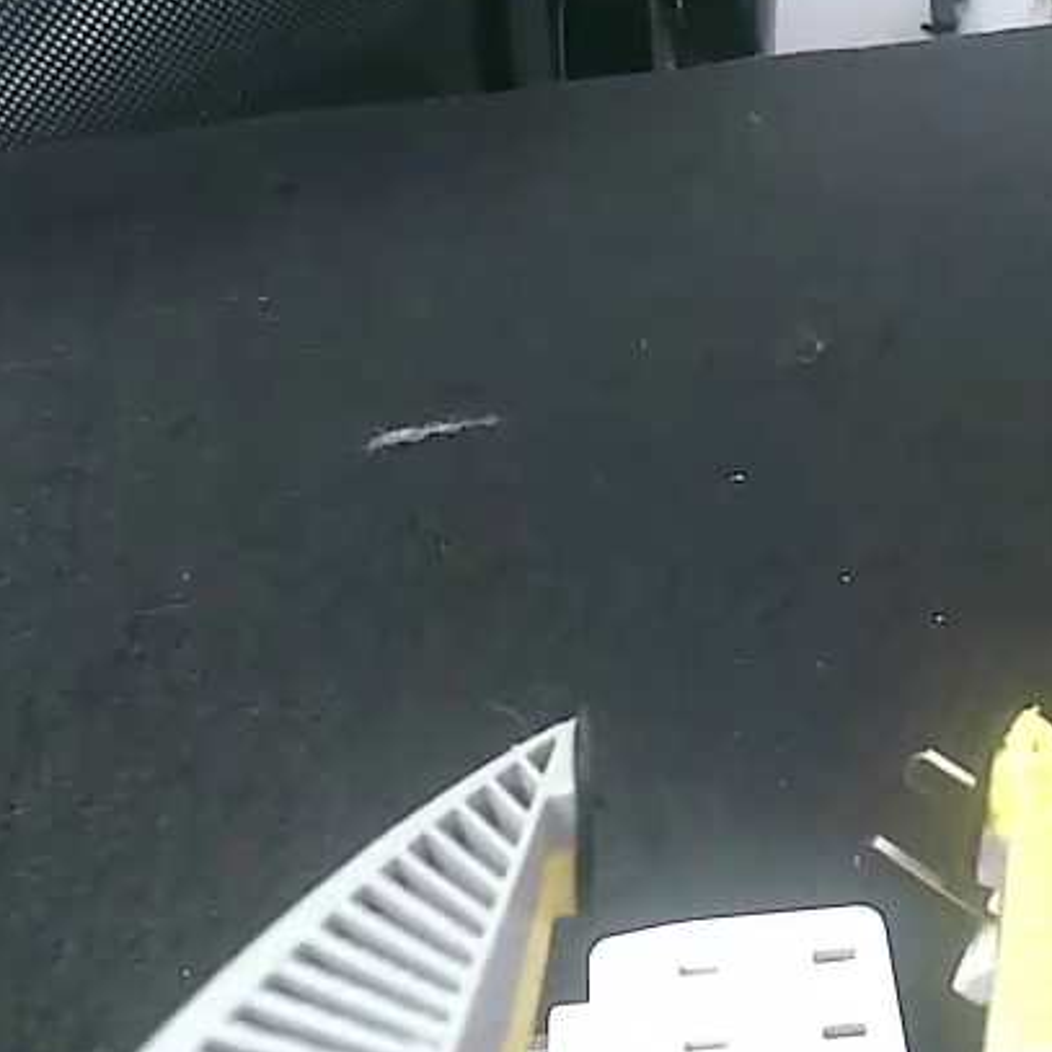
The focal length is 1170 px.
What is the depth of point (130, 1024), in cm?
20.8
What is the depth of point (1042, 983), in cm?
8.3
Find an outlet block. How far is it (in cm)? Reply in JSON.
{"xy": [735, 1022], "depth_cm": 18.4}
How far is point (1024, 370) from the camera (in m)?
0.331
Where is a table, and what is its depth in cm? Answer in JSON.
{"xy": [686, 306], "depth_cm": 35.4}
